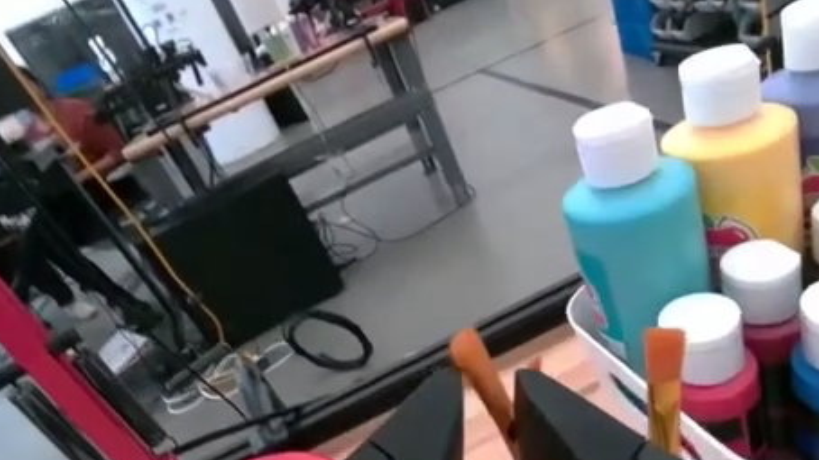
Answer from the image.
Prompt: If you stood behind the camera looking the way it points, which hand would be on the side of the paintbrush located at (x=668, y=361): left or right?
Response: right

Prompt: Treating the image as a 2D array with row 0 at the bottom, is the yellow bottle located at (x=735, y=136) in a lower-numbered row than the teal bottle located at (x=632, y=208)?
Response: no

